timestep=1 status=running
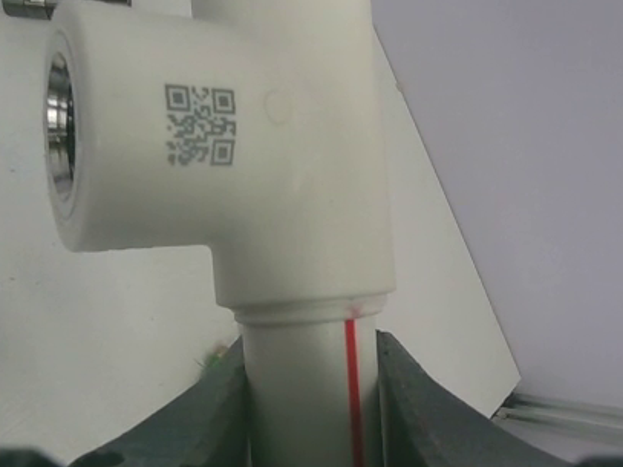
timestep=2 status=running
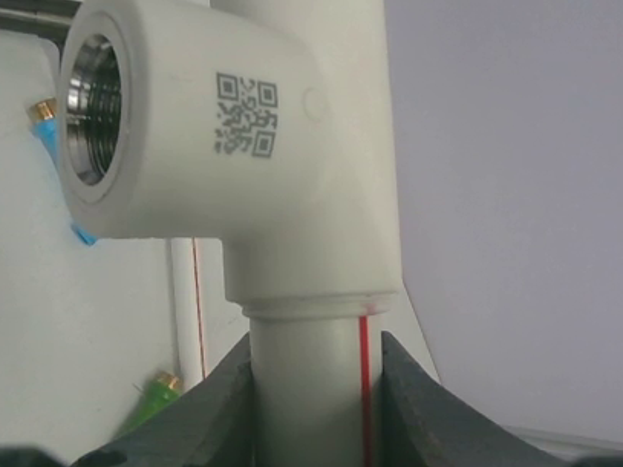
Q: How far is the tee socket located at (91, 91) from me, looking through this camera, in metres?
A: roughly 0.10 metres
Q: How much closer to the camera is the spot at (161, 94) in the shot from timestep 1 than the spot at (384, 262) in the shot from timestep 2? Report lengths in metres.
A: 0.02 metres
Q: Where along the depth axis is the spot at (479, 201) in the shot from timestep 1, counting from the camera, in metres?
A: roughly 0.68 metres
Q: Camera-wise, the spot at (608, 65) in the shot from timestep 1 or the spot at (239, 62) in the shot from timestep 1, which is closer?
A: the spot at (239, 62) in the shot from timestep 1
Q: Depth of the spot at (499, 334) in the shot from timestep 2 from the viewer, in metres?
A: roughly 0.69 metres
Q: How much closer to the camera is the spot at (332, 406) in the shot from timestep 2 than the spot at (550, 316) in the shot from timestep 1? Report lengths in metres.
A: 0.58 metres
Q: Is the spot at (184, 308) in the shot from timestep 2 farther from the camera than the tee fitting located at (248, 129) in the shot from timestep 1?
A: yes
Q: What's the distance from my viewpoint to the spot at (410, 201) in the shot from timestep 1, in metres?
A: roughly 0.68 metres
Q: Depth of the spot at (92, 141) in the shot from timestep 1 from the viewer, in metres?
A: roughly 0.08 metres
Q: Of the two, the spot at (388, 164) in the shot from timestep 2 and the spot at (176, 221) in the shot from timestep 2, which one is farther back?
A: the spot at (388, 164) in the shot from timestep 2
